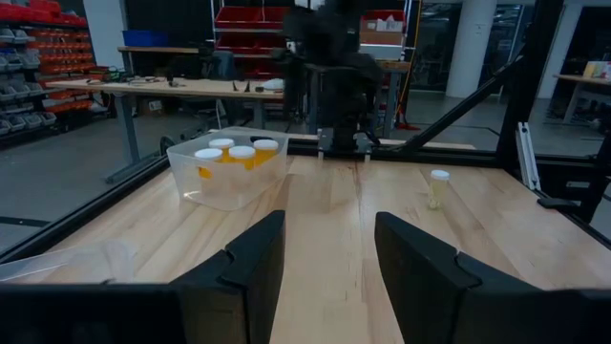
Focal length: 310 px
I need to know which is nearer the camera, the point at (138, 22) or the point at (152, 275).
The point at (152, 275) is nearer.

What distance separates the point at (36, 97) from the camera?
3971 mm from the camera.

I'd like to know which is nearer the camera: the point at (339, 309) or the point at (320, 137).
the point at (339, 309)

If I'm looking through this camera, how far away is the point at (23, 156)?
About 3323 mm.

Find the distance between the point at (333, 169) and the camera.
Close to 657 mm.

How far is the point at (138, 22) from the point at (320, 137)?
They're about 4968 mm apart.

